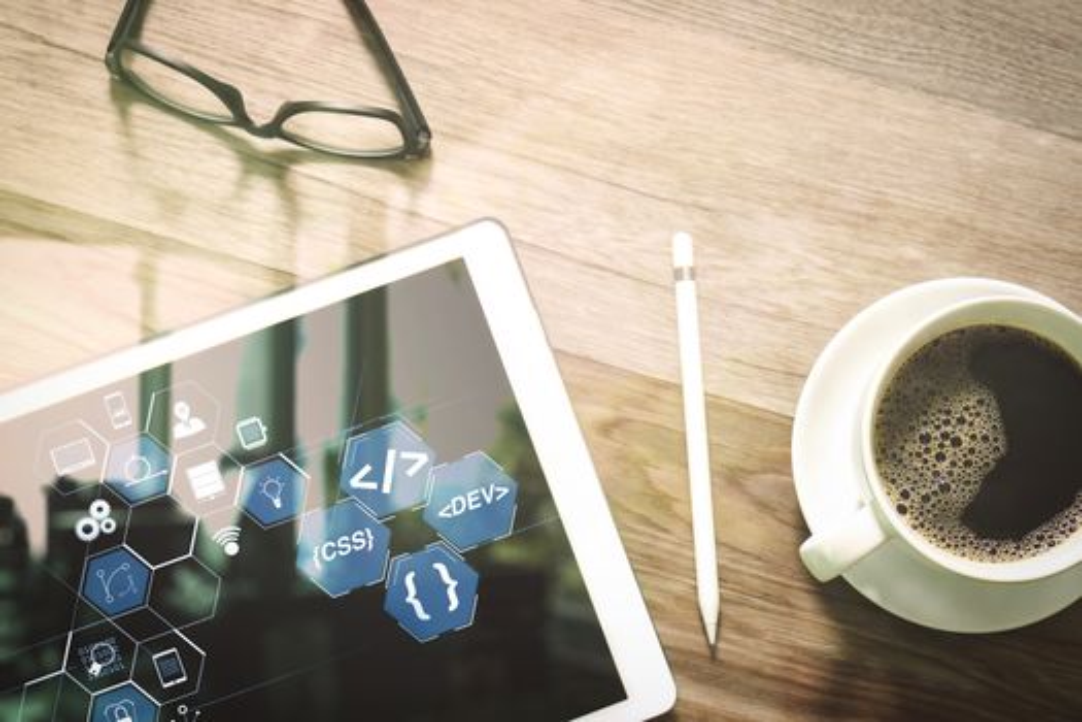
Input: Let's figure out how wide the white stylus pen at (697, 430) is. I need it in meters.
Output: About 0.008 meters.
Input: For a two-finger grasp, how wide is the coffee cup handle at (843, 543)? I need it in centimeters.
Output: About 1.5 centimeters, judging by the image.
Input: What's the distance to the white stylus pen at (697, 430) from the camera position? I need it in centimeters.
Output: It's about 64.2 centimeters away.
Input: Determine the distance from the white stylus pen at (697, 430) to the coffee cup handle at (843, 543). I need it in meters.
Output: Roughly 0.091 meters in a straight line.
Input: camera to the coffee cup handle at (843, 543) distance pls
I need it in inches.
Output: 22.6 inches from the camera.
